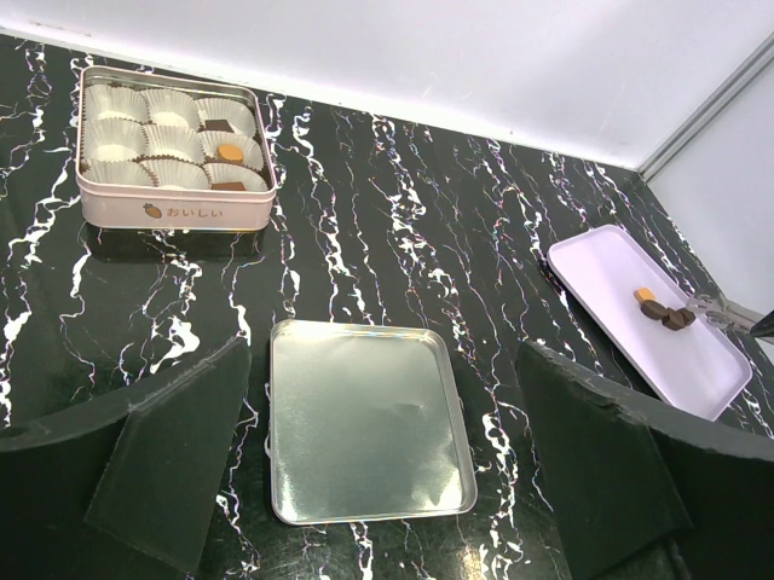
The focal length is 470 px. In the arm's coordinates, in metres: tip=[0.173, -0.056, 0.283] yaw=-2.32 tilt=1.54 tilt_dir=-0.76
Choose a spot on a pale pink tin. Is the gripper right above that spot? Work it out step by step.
Pale pink tin: at (171, 212)
Spot straight below the gripper: (257, 533)
Gap right in the picture: about -0.137 m
Gap up in the picture: about 0.273 m
Picture right, in the arm's axes = (cos(yaw), sin(yaw)) = (cos(-2.32), sin(-2.32)) = (-0.681, -0.732)
Picture up, in the arm's axes = (-sin(yaw), cos(yaw)) = (0.732, -0.681)
Move = gap right * picture right + gap up * picture up = -0.137 * (-0.681, -0.732) + 0.273 * (0.732, -0.681) = (0.293, -0.086) m
New position = tip + move = (0.173, -0.056) + (0.293, -0.086) = (0.466, -0.142) m
Distance to move = sqrt(0.293^2 + (-0.086)^2) = 0.305 m
Lined up (within 0.02 m)? 0.305 >= 0.02, so no
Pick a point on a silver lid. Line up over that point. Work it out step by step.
Silver lid: at (364, 423)
Spot straight below the gripper: (257, 533)
Gap right in the picture: about 0.080 m
Gap up in the picture: about 0.099 m
Picture right, in the arm's axes = (cos(yaw), sin(yaw)) = (cos(-2.32), sin(-2.32)) = (-0.681, -0.732)
Picture up, in the arm's axes = (-sin(yaw), cos(yaw)) = (0.732, -0.681)
Move = gap right * picture right + gap up * picture up = 0.080 * (-0.681, -0.732) + 0.099 * (0.732, -0.681) = (0.018, -0.126) m
New position = tip + move = (0.173, -0.056) + (0.018, -0.126) = (0.191, -0.182) m
Distance to move = sqrt(0.018^2 + (-0.126)^2) = 0.127 m
Lined up before moving (within 0.02 m)? 0.127 >= 0.02, so no
